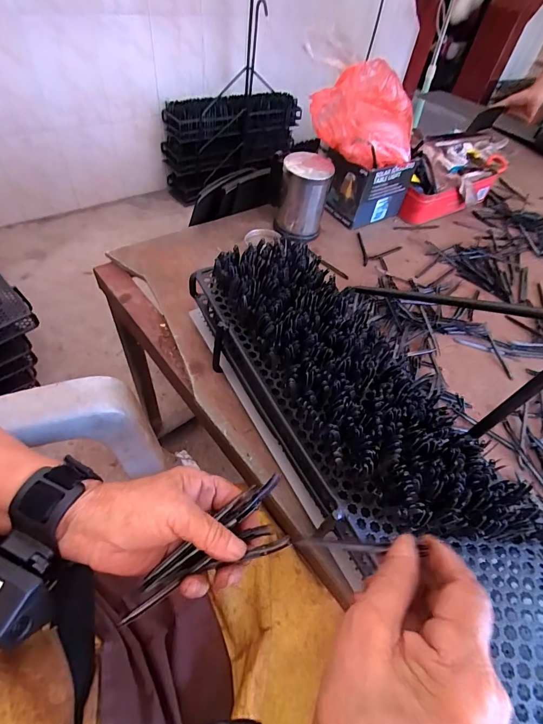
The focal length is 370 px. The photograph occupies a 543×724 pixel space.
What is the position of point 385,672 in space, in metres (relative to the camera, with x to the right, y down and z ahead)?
(0.046, 0.126, 0.150)

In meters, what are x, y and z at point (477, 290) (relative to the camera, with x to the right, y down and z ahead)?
(0.348, -0.121, 0.624)

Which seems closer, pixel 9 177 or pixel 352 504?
pixel 352 504

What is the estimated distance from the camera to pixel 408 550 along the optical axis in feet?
0.65

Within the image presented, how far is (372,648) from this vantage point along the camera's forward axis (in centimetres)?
15.7

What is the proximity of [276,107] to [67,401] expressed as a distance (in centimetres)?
165.2

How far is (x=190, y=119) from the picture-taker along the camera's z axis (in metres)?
1.33

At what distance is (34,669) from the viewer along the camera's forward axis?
0.717ft

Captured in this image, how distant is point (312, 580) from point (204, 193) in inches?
22.49

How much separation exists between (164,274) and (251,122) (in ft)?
4.29

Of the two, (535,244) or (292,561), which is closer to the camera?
(292,561)

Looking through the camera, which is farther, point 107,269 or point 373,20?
point 373,20

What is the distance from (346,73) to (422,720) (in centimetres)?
72.4

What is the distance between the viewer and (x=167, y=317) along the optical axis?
503 mm

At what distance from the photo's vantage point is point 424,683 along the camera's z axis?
0.461 feet

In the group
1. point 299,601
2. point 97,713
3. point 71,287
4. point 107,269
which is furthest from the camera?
point 71,287

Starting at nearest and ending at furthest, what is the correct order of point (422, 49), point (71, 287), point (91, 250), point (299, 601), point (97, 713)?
1. point (97, 713)
2. point (299, 601)
3. point (71, 287)
4. point (91, 250)
5. point (422, 49)

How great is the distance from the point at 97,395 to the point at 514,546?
360mm

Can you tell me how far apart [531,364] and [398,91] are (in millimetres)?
465

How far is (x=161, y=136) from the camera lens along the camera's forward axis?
4.721 feet

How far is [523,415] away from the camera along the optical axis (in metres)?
0.46

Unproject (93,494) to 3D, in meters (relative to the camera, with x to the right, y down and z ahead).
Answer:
(-0.114, 0.085, 0.237)

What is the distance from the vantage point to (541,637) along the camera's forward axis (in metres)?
0.24
